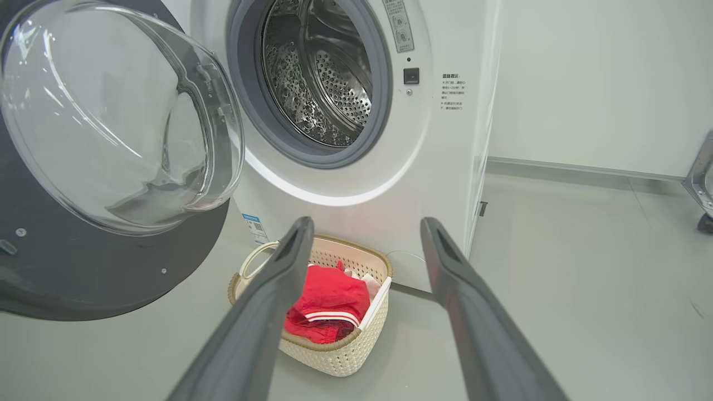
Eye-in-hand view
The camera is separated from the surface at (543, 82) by 80 centimetres.
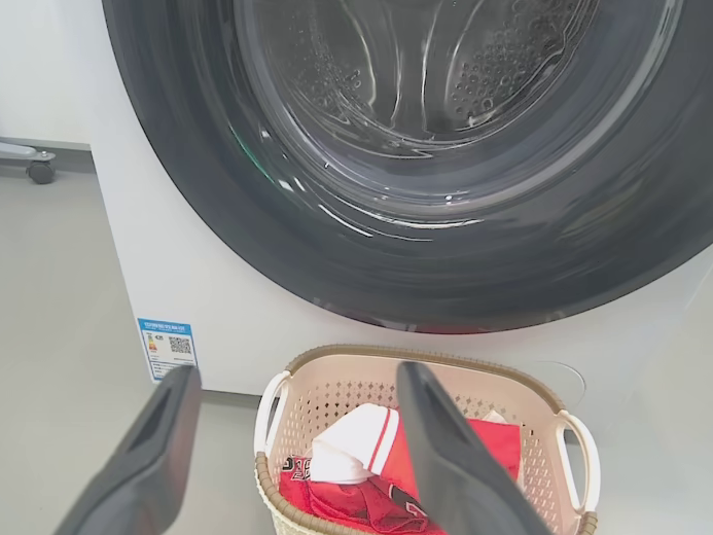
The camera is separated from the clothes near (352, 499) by 45 centimetres.
